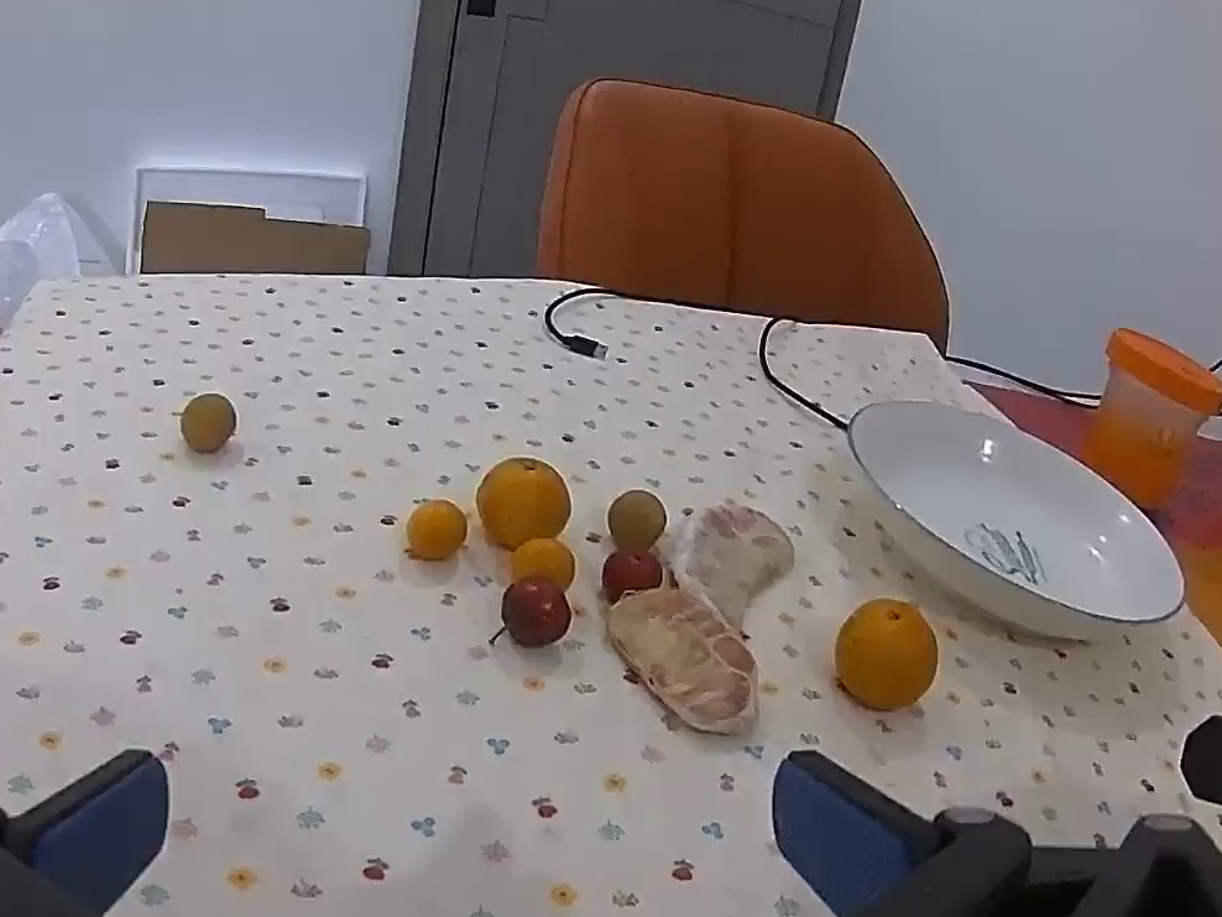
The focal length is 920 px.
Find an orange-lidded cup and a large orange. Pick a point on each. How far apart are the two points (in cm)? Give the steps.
Orange-lidded cup: pixel (1154, 404), depth ≈ 50.8 cm
Large orange: pixel (522, 499), depth ≈ 37.1 cm
Difference in the image plane ≈ 46.0 cm
Depth difference = 50.8 - 37.1 = 13.7 cm
Total distance = √(difference in the image plane² + depth difference²) = √(46.0² + 13.7²) = 48.0 cm
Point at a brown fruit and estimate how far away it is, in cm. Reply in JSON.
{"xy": [207, 421], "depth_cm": 40.7}
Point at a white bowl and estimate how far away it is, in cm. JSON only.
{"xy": [996, 515], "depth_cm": 47.0}
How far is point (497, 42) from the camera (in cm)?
158.8
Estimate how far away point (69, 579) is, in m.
0.326
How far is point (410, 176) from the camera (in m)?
1.714
